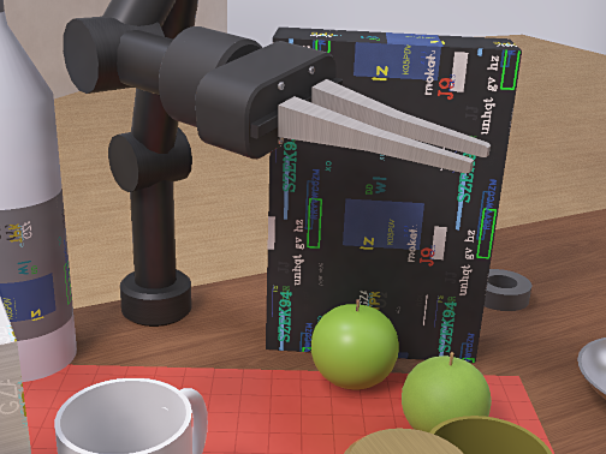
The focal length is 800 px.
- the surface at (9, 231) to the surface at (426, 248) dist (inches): 13
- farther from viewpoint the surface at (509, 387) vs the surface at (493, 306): surface at (493, 306)
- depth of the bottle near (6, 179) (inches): 24
